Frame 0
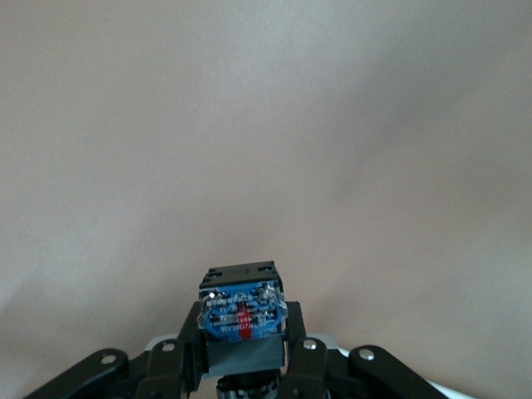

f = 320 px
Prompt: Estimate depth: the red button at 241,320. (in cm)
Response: About 13.3 cm.

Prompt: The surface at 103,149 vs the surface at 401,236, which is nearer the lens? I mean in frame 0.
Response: The surface at 103,149.

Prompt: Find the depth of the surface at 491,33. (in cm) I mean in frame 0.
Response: About 34.4 cm.

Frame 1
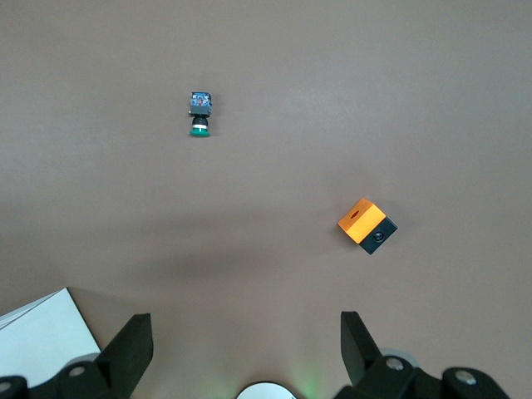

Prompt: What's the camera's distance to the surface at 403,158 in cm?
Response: About 63.3 cm.

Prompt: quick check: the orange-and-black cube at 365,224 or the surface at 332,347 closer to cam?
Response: The orange-and-black cube at 365,224.

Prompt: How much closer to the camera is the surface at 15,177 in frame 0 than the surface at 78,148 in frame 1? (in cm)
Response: 31.5 cm.

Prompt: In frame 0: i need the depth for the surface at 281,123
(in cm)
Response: About 34.0 cm.

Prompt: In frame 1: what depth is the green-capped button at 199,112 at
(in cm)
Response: About 60.1 cm.

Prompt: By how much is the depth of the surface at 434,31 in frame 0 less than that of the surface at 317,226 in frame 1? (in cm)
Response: 32.0 cm.

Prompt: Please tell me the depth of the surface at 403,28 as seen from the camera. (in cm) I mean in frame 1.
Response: About 59.5 cm.

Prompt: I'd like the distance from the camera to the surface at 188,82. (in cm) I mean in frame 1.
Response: About 61.7 cm.

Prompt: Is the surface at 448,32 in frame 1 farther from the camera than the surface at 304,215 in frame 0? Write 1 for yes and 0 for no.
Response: 1

